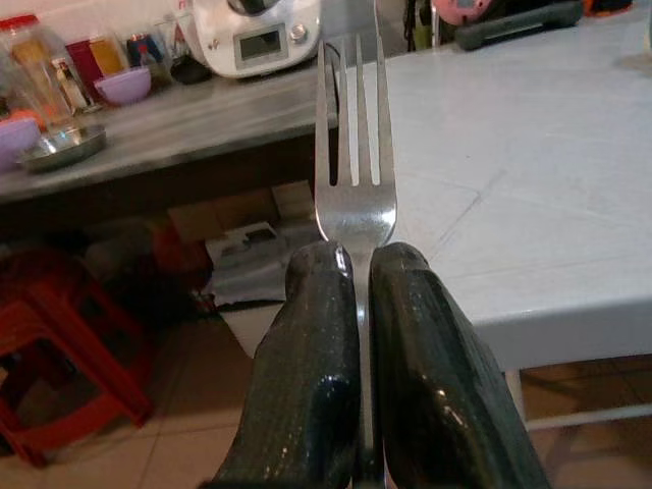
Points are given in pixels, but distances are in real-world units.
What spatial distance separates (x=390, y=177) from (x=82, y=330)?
1.043 m

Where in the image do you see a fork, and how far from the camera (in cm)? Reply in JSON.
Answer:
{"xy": [357, 209], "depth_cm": 11.9}

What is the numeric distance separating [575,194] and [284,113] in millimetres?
492

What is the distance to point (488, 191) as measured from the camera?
31.2 cm

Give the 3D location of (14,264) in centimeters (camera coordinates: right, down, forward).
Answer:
(-74.2, 6.5, 97.8)

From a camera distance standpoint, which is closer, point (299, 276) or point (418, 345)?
point (418, 345)

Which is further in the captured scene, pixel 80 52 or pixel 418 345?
pixel 80 52

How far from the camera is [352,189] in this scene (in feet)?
0.404

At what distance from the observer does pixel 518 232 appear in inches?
10.54

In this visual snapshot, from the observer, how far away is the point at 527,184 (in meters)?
0.308

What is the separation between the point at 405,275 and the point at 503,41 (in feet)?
2.679

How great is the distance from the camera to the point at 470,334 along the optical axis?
0.218 ft

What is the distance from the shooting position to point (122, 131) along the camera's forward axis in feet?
2.625

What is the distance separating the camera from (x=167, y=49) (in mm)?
1091

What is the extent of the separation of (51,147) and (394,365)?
87.9cm

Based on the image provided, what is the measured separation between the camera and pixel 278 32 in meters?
0.887

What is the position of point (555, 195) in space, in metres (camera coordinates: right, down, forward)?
(0.159, -0.029, 0.290)

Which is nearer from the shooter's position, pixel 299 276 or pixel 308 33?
pixel 299 276
